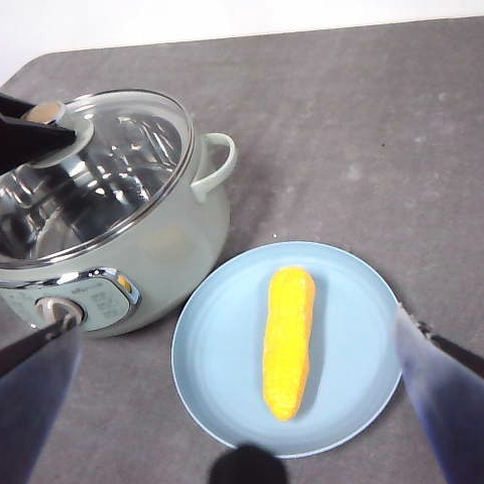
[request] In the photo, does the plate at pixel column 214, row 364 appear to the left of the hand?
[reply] yes
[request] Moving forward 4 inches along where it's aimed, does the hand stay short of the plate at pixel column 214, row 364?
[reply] yes
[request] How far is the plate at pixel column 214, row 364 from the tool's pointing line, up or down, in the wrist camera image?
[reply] down 7.0 inches
